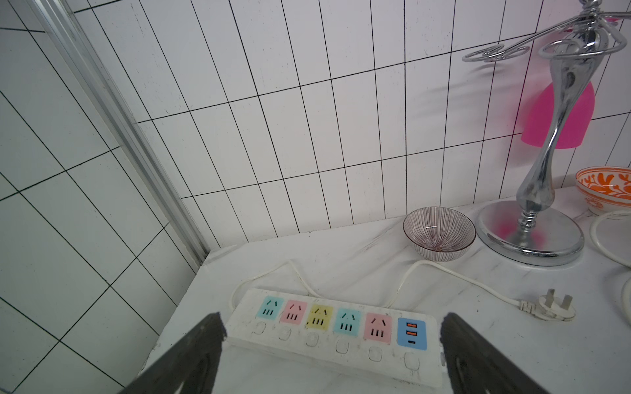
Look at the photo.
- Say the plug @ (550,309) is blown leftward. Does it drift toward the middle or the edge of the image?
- the middle
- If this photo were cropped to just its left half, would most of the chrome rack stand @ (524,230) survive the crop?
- no
